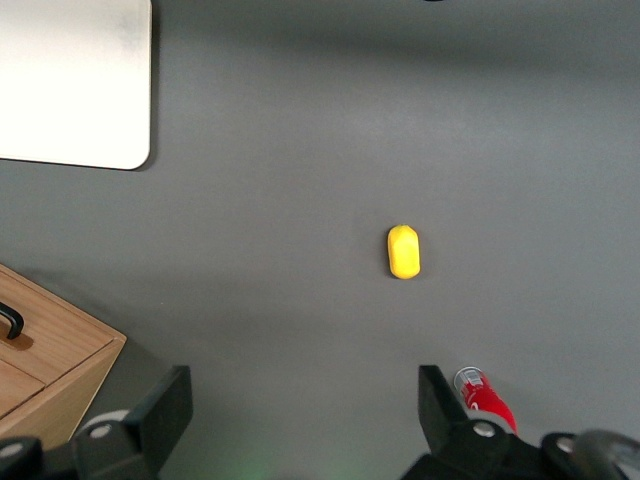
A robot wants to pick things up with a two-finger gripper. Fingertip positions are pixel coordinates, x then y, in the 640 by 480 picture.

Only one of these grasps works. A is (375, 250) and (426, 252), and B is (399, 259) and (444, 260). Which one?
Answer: A

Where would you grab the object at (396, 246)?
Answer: [[380, 252], [421, 248]]

